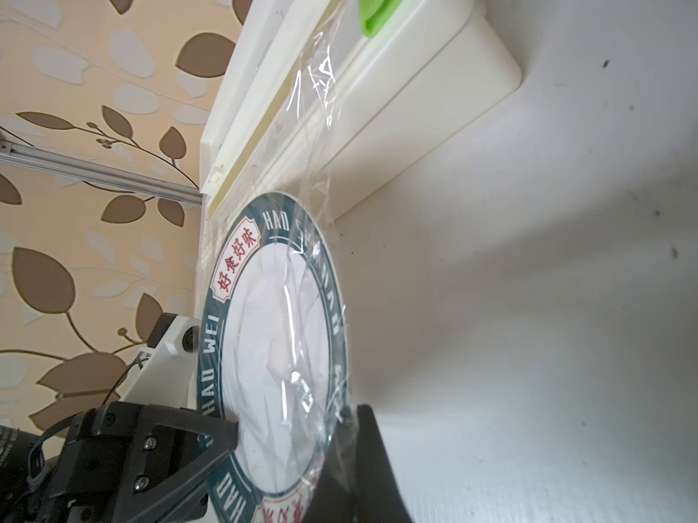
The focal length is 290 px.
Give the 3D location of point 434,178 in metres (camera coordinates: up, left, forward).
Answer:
(0.047, -0.052, 0.178)

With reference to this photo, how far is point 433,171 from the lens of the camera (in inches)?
7.06

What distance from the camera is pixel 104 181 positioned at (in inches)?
29.03

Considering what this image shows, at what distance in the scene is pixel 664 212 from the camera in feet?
0.337

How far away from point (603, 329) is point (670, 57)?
0.096 m

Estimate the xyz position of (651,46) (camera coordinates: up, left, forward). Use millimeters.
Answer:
(76, -115, 109)

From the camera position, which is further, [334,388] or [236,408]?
[236,408]

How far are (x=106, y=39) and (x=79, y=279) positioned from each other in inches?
19.03

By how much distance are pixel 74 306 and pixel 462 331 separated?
2.753ft

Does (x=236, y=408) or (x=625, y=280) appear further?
(x=236, y=408)

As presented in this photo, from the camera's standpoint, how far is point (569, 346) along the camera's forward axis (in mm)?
120

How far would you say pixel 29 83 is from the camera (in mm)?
514

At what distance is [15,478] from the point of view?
0.213m

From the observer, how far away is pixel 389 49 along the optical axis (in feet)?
0.405

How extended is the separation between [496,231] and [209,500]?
251 mm

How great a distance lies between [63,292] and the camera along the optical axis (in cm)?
65.0

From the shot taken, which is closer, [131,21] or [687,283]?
[687,283]
